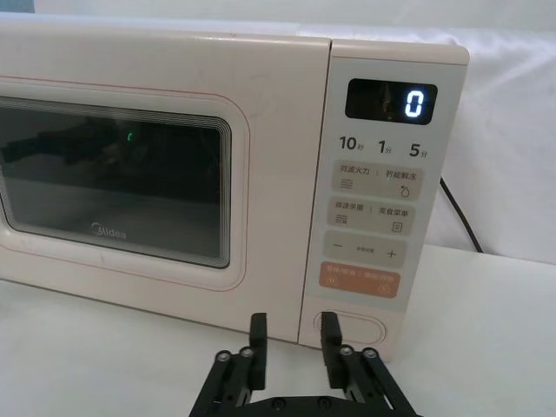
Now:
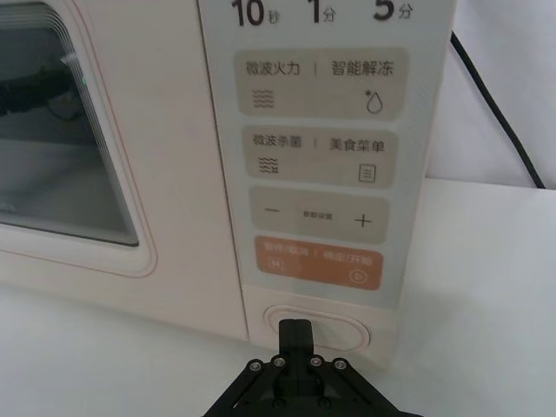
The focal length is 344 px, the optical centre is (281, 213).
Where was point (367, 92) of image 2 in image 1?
[402, 186]
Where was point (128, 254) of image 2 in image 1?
[217, 274]
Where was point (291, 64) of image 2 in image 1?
[365, 169]
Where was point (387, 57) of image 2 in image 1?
[413, 172]
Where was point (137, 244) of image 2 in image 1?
[226, 267]
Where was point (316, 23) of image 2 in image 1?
[381, 152]
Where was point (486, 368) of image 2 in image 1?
[454, 365]
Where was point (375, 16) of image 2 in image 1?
[410, 154]
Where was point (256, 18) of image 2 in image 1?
[351, 146]
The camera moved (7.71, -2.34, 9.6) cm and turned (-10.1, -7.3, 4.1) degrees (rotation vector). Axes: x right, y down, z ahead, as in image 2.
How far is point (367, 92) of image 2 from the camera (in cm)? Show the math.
Same point in image 1: (402, 186)
Lens distortion: small
Without the rotation = (402, 186) rotated by (10.1, 7.3, -4.1) degrees = (454, 109)
Shift in x = 454 - 367 = 87 px
Pixels from centre = 454 - 281 = 173 px
Depth = (focal length * move right - pixels from centre * move ahead) / shift = (344 * 7.71 - 173 * 9.6) / 87 = (2652.24 - 1660.8) / 87 = 991.44 / 87 = 11.4 cm
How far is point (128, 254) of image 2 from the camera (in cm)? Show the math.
Same point in image 1: (217, 274)
Lens distortion: small
Without the rotation = (217, 274) rotated by (10.1, 7.3, -4.1) degrees = (264, 215)
Shift in x = 264 - 128 = 136 px
Pixels from centre = 264 - 281 = -17 px
Depth = (focal length * move right - pixels from centre * move ahead) / shift = (344 * 7.71 - (-17) * 9.6) / 136 = (2652.24 - (-163.2)) / 136 = 2815.44 / 136 = 20.7 cm
